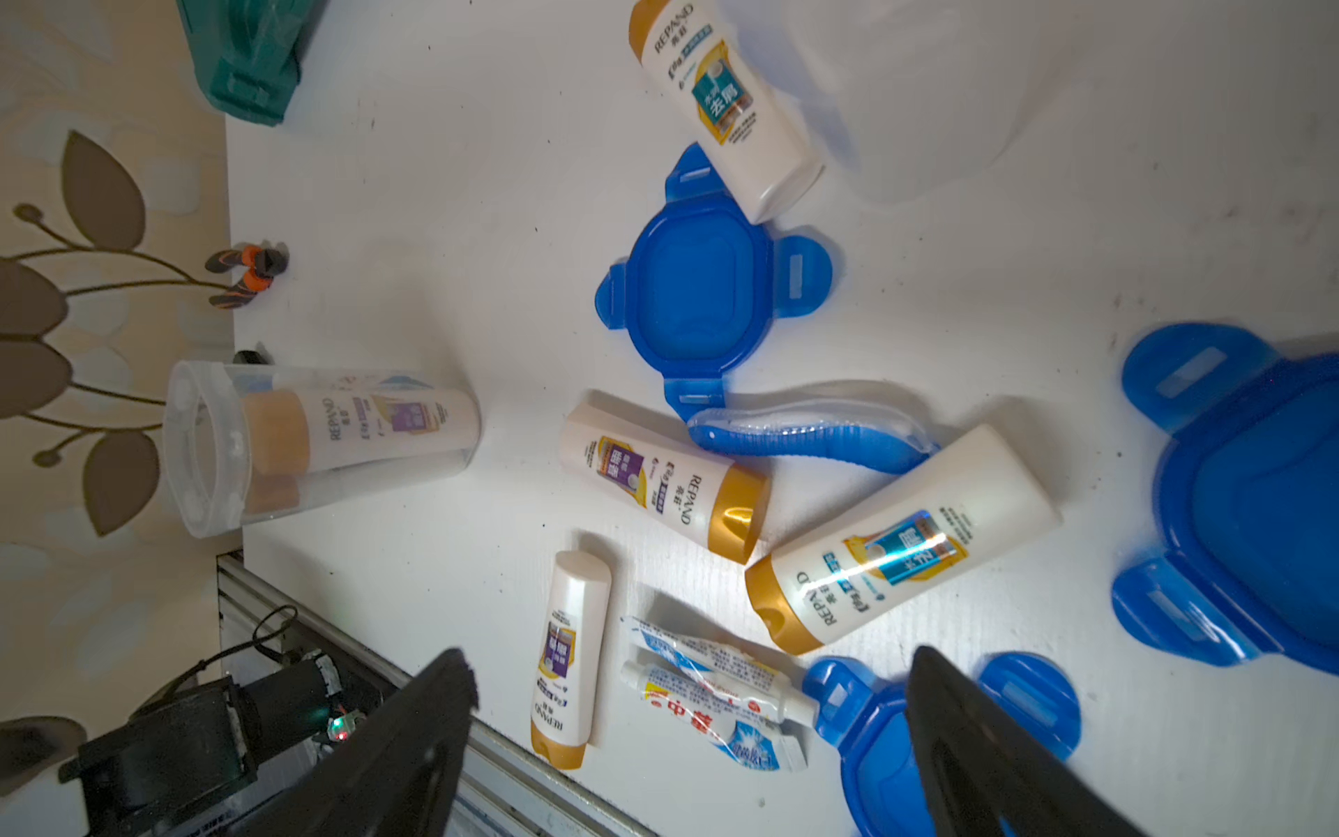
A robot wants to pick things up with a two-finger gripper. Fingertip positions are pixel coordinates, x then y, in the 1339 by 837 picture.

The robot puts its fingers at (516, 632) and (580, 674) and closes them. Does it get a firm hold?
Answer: No

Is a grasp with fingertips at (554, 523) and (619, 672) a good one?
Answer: No

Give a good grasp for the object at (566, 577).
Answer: [[527, 639], [623, 755]]

